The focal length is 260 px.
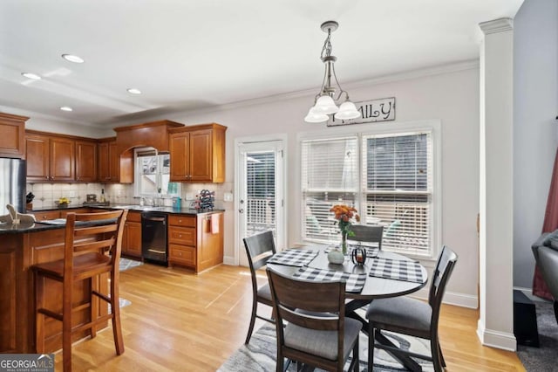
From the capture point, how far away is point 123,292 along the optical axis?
3277mm

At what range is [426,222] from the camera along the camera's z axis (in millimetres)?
3125

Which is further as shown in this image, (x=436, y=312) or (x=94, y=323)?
(x=94, y=323)

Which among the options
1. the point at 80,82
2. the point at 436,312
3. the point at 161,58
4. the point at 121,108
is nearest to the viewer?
the point at 436,312

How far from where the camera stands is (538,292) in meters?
3.03

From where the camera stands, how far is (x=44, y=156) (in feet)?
16.0

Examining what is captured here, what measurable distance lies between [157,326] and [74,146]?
183 inches

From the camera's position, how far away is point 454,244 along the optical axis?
9.87ft

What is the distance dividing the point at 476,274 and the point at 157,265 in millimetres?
4442

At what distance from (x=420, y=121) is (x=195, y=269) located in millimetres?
3635

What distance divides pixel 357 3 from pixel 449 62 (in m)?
1.61

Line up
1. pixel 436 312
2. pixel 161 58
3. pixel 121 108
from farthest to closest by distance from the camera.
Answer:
pixel 121 108
pixel 161 58
pixel 436 312

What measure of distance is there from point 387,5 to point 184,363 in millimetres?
3132

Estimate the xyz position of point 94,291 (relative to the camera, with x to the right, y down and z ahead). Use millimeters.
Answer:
(-1598, 910, 2289)

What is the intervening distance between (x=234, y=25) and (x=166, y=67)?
1.24 metres

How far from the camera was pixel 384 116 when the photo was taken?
130 inches

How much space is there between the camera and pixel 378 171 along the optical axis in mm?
3355

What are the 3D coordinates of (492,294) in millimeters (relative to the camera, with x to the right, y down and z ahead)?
(1806, 920, 2238)

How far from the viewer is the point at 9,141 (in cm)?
421

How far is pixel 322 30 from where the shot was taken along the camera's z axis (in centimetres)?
228

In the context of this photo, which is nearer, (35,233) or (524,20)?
(35,233)

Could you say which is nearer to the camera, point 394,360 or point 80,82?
point 394,360

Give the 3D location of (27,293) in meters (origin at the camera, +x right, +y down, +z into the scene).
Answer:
(-1.86, 0.79, 1.95)
